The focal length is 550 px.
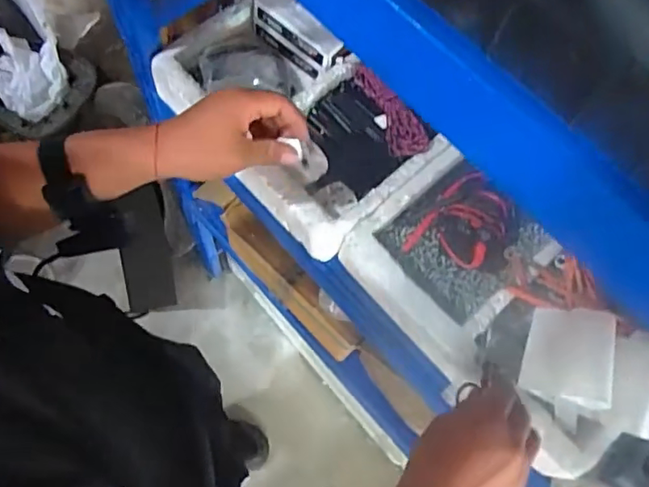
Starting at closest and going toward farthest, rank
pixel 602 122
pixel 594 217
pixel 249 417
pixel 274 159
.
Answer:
pixel 602 122 → pixel 594 217 → pixel 274 159 → pixel 249 417

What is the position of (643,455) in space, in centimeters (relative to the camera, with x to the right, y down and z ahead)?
(29.7, 19.8, 54.3)

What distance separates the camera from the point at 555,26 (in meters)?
0.202

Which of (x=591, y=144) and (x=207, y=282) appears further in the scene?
(x=207, y=282)

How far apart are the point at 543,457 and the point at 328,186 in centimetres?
34.2

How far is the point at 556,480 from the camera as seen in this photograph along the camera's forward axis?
0.566m

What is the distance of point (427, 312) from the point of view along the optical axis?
555mm

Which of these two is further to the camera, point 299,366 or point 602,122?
point 299,366

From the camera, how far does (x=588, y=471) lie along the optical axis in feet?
1.763

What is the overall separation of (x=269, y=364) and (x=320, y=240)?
2.934 feet

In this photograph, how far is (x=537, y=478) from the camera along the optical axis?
586mm

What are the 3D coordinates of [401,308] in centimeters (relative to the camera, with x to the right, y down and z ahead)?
(7.9, 6.7, 57.7)

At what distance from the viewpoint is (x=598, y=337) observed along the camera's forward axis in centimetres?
53.3

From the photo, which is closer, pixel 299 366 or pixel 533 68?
pixel 533 68

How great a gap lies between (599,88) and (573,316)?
399 mm

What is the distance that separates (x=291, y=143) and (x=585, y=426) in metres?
0.386

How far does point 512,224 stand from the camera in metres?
0.639

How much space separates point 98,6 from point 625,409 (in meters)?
1.353

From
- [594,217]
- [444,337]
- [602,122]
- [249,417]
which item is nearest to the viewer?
[602,122]

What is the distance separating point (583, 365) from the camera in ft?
1.730

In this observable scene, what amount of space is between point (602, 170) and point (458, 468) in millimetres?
270

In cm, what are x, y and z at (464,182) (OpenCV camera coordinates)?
(15.4, -6.7, 61.8)

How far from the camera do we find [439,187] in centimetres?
63.2
